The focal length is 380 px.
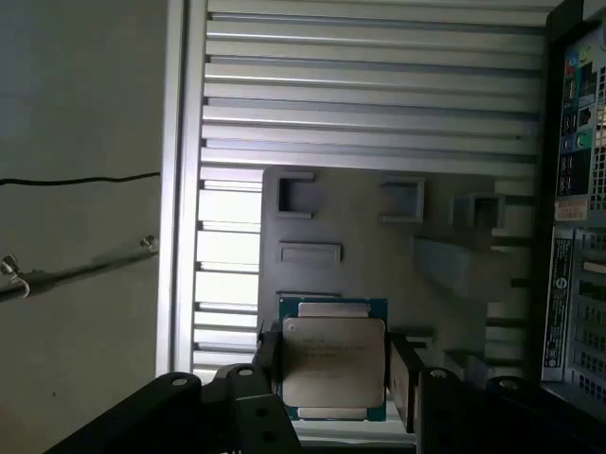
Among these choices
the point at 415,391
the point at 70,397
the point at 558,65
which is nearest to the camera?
the point at 415,391

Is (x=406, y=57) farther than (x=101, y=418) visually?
Yes

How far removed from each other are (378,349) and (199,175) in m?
0.267

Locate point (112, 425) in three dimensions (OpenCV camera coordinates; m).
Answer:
(-0.044, 0.044, 0.084)

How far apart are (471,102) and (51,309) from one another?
1359mm

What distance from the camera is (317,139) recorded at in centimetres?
35.5

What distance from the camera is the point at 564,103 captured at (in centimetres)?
32.4

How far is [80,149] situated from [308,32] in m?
1.097

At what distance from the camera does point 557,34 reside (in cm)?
32.0

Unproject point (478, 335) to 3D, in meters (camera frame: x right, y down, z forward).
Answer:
(0.167, 0.099, 0.356)

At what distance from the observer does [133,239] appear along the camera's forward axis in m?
1.193

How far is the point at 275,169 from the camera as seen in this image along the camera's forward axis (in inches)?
13.87

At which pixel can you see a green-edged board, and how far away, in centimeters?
(334, 359), 15.6 centimeters

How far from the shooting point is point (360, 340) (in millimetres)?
155

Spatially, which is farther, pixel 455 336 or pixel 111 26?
pixel 111 26

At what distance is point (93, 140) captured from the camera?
1177 mm

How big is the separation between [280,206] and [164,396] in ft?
0.787

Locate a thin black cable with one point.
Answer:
[76, 181]

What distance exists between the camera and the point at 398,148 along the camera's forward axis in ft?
1.162
